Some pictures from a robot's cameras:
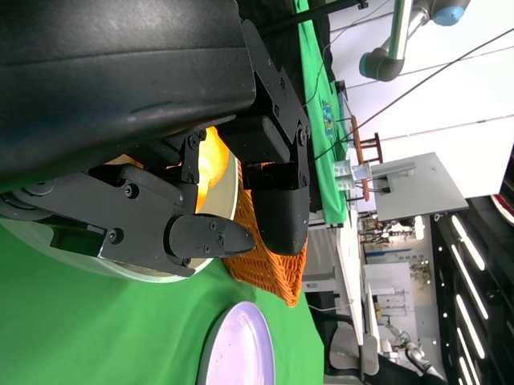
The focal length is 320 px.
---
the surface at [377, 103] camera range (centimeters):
201
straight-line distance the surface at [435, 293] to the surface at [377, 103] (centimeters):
430
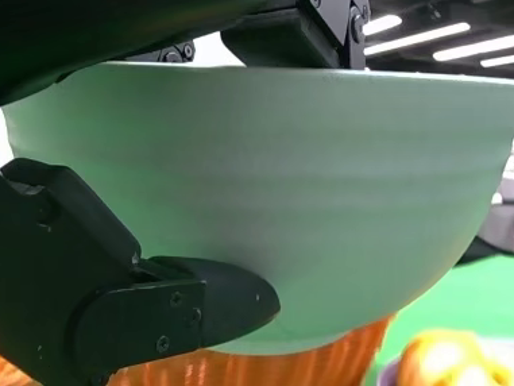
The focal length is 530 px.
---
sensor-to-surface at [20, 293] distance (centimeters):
8
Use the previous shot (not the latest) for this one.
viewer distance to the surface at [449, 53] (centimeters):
172
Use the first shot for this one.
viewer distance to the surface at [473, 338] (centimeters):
477
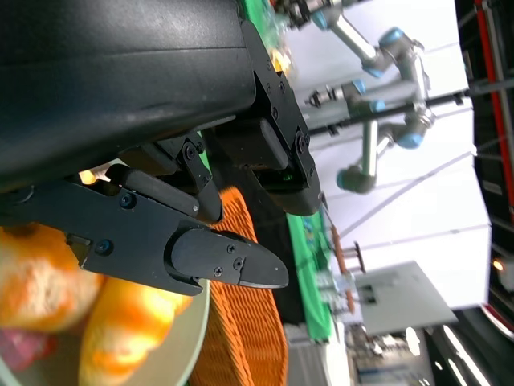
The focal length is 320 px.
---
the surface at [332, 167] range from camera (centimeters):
223
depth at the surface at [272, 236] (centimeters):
99
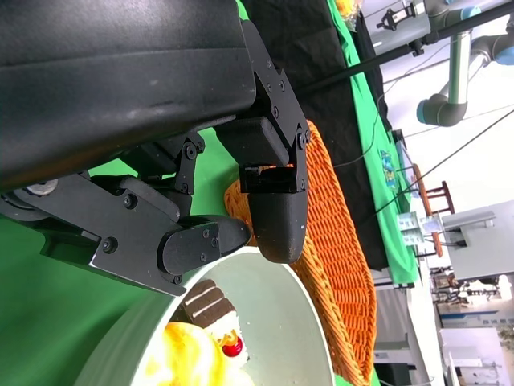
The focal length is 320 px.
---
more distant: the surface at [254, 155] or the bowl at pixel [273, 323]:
bowl at pixel [273, 323]
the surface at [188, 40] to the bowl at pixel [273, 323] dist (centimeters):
26
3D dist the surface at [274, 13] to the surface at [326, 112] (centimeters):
29
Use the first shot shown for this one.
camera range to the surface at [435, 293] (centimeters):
506
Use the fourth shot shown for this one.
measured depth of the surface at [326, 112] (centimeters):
87
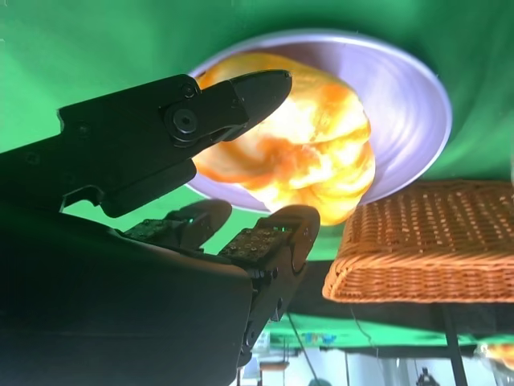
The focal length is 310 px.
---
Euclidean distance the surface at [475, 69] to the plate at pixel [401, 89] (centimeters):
4
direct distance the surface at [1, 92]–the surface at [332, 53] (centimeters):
21
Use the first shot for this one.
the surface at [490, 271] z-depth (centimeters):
471
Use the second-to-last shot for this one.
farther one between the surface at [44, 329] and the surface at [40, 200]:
surface at [44, 329]
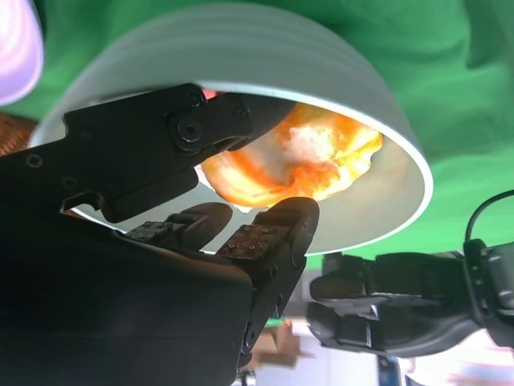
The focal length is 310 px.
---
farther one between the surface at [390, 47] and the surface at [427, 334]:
surface at [427, 334]
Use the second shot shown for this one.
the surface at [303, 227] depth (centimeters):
11
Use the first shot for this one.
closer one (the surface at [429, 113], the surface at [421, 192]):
surface at [421, 192]
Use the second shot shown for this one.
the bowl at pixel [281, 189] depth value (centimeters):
10
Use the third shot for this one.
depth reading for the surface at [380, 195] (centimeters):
210
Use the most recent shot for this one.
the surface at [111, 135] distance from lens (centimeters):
7
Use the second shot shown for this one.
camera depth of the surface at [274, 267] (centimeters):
11
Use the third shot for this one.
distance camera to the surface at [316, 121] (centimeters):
190
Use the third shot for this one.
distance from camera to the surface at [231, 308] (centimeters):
49
